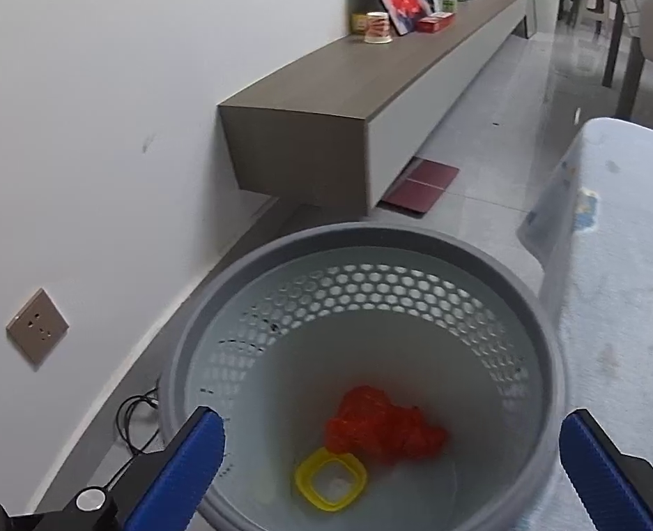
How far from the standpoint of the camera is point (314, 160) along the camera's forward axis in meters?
0.774

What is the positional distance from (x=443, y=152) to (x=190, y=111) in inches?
33.50

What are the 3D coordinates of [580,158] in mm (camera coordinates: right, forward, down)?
(308, 451, -139)

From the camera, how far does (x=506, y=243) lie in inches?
38.74

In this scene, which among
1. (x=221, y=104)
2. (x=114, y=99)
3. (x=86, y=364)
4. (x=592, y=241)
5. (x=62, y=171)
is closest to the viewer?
(x=592, y=241)

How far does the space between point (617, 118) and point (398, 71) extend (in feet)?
2.808

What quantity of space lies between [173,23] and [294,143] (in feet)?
1.060

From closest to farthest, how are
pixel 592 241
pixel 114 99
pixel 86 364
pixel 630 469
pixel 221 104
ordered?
pixel 630 469, pixel 592 241, pixel 114 99, pixel 86 364, pixel 221 104

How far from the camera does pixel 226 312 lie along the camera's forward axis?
0.325 m

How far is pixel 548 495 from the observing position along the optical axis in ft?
0.628

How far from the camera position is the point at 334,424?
0.409 metres

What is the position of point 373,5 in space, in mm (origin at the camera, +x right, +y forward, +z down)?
(116, 1170, -824)

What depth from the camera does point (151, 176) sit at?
0.699 metres

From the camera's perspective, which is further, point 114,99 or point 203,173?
point 203,173

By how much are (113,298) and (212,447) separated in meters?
0.674

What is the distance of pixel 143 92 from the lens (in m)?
0.628

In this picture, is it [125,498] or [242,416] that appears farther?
[242,416]

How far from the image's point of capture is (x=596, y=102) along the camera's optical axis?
66.54 inches

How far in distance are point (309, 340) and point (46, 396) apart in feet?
1.651

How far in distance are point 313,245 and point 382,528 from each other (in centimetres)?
30.3

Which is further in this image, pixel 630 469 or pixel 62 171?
pixel 62 171

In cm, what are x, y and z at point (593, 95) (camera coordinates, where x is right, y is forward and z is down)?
(132.7, 176.3, -91.1)

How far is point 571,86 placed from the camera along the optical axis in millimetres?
1854
